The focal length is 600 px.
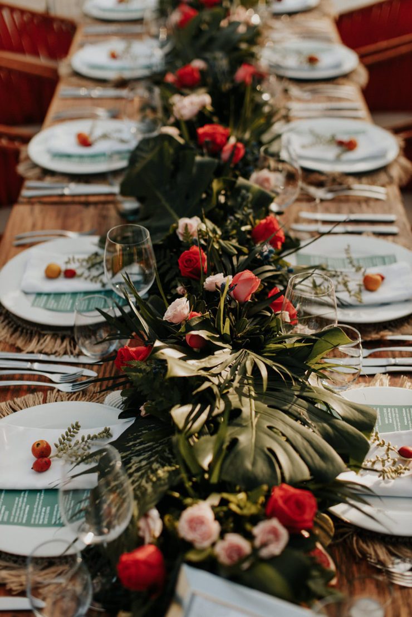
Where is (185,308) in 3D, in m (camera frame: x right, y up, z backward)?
(-0.03, 0.00, -1.01)

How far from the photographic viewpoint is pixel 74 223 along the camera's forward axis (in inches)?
67.7

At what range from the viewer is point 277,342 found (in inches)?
42.1

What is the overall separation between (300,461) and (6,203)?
1914mm

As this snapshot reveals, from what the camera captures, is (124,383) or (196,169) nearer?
(124,383)

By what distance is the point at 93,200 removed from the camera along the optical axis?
182cm

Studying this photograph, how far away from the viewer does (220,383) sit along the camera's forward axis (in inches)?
37.9

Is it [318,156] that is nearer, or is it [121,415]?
[121,415]

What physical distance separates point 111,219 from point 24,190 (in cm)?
33

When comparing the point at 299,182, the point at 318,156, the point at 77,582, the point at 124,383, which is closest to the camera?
the point at 77,582

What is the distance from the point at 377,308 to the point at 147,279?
1.74ft

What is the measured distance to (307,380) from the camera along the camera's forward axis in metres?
1.02

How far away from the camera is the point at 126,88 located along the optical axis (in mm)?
2471

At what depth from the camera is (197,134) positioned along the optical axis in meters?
1.71

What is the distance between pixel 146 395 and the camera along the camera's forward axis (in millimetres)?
1025

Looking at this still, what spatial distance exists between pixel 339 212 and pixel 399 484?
977 millimetres

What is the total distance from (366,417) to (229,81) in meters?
1.44

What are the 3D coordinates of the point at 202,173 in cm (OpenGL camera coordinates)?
(-1, 34, -151)

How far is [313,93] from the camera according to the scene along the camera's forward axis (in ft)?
7.93

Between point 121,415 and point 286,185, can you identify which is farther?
point 286,185

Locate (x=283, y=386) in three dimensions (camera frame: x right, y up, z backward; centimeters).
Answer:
(13, -13, -101)

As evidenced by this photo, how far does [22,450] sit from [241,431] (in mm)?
395

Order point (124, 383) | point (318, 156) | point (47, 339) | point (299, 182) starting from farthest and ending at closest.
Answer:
point (318, 156), point (299, 182), point (47, 339), point (124, 383)
